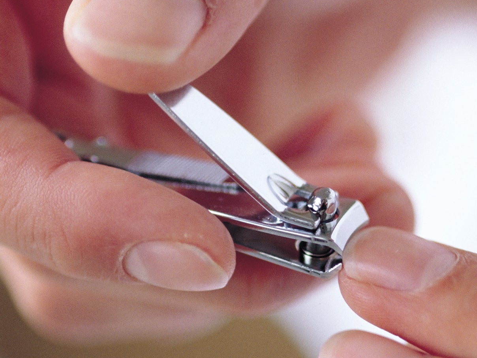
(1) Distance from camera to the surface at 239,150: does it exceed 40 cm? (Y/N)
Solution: N.
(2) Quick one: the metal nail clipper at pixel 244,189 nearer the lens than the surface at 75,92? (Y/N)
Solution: Y.
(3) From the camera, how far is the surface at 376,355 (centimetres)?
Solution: Around 14.8 cm.
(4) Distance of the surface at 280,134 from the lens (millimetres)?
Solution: Around 245 mm.
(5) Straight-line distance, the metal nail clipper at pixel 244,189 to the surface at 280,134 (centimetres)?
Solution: Around 7.6 cm.
